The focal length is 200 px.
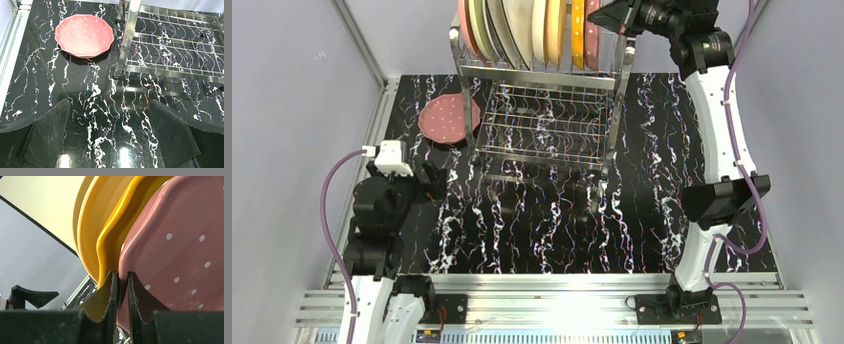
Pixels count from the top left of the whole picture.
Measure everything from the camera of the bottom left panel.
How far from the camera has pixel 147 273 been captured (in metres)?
0.148

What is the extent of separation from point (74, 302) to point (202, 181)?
0.852 meters

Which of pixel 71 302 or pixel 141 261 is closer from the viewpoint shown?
pixel 141 261

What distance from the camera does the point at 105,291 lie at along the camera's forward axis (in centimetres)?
10.0

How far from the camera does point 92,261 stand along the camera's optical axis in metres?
0.207

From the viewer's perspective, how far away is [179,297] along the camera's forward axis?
0.175 metres

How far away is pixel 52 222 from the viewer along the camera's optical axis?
26.4 centimetres

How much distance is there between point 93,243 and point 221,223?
0.117 meters

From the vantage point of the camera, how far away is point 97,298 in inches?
3.60

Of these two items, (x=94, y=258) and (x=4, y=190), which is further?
(x=4, y=190)

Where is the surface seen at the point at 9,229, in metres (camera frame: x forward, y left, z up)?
(0.747, 0.375, 0.114)

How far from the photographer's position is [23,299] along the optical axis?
591 millimetres

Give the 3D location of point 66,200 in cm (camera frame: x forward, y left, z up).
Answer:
(25.9, 5.9, 7.8)

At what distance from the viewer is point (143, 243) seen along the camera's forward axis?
0.132 meters

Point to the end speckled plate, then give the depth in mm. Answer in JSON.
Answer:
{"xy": [205, 237], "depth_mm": 154}

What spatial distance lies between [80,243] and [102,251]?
0.169 ft

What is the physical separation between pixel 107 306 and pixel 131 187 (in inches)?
3.29

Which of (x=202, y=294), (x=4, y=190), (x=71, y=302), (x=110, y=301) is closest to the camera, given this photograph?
(x=110, y=301)
